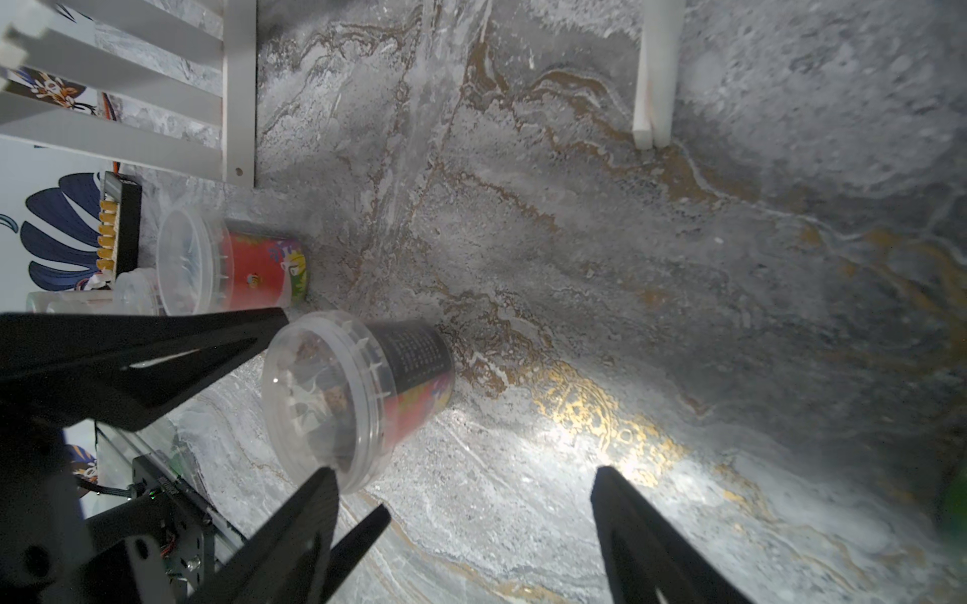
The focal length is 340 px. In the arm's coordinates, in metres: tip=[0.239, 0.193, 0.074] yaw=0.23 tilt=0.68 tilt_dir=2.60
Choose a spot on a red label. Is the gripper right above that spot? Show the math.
Red label: pixel (252, 267)
Spot straight below the gripper: (546, 414)
Offset right in the picture ≈ -0.167 m
Offset up in the picture ≈ 0.065 m
Picture right, in the arm's axes = (cos(yaw), sin(yaw)) = (cos(0.23), sin(0.23)) = (0.974, 0.228)
Picture up, in the arm's axes = (-sin(yaw), cos(yaw)) = (-0.228, 0.974)
Move = offset right · picture right + offset up · picture up = -0.167 · (0.974, 0.228) + 0.065 · (-0.228, 0.974) = (-0.177, 0.025) m
New position = tip + move = (0.239, 0.193) + (-0.177, 0.025) = (0.062, 0.218) m
Length of the move = √((-0.177)² + 0.025²) = 0.179 m
Lined up (within 0.02 m)? 0.179 ≥ 0.02, so no
